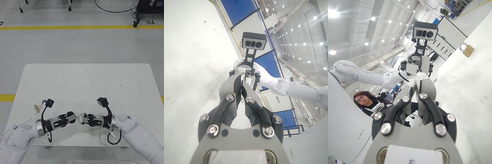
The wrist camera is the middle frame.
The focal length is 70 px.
<question>Need depth of point (301, 49) from the camera.</question>
<answer>It's roughly 5.92 meters from the lens.</answer>
<question>What's the range from the camera to point (205, 87)?</question>
<answer>Depth: 0.25 meters.</answer>
<question>Does the camera see point (180, 135) at a greater distance than point (293, 5)?</question>
<answer>no</answer>
<question>What's the 3D distance point (293, 5) to point (301, 49)?</question>
<answer>About 3.15 meters, straight-line.</answer>
<question>please estimate depth for point (295, 16)</question>
<answer>Roughly 5.37 meters from the viewpoint.</answer>
<question>distance camera point (182, 58)</question>
<answer>0.20 meters or so.</answer>
<question>From point (295, 16), how far is point (273, 22)?</question>
<answer>I'd say 1.73 meters.</answer>
<question>Find the depth of point (273, 22).</question>
<answer>Looks like 6.50 meters.</answer>
